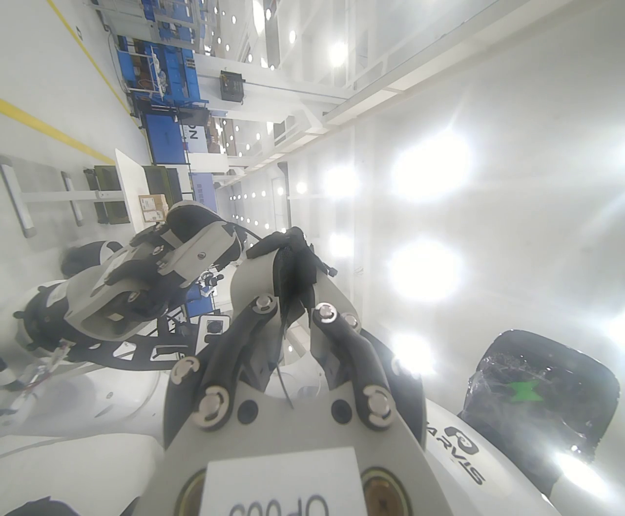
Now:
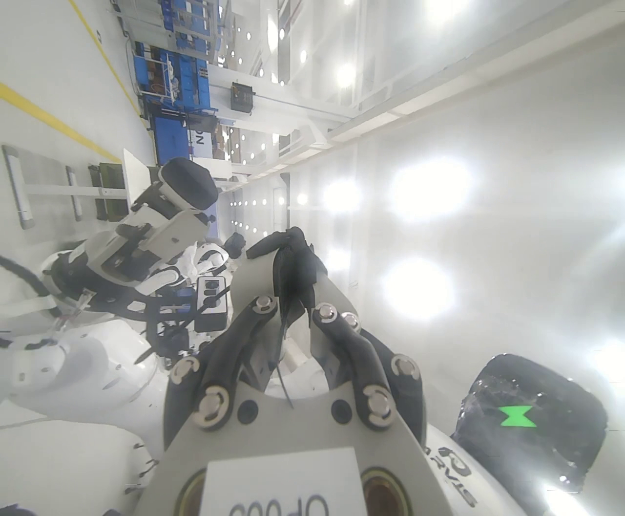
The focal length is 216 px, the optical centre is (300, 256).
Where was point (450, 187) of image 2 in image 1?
[452, 164]
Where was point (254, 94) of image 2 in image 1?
[244, 81]
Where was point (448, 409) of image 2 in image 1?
[456, 386]
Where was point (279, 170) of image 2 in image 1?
[276, 160]
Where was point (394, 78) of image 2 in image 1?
[388, 53]
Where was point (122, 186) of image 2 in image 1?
[118, 188]
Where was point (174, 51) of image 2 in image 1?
[158, 42]
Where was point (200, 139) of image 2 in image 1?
[194, 133]
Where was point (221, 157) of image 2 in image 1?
[217, 151]
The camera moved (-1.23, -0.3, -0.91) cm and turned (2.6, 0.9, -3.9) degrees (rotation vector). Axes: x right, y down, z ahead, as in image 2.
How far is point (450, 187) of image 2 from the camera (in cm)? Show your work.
In image 1: (452, 164)
Lens distortion: small
With the camera's turn undone = (452, 164) rotated by (-2.6, -0.9, 3.9) degrees = (450, 186)
Parallax in y = 186 - 187 = -1 px, too small to triangulate
Estimated depth: about 372.6 cm
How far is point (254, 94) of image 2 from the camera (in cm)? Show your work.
In image 1: (244, 81)
Lens distortion: small
With the camera's turn undone = (244, 81) rotated by (-2.6, -0.9, 3.9) degrees = (254, 93)
Parallax in y = 93 - 94 = -1 px, too small to triangulate
Estimated depth: about 507.8 cm
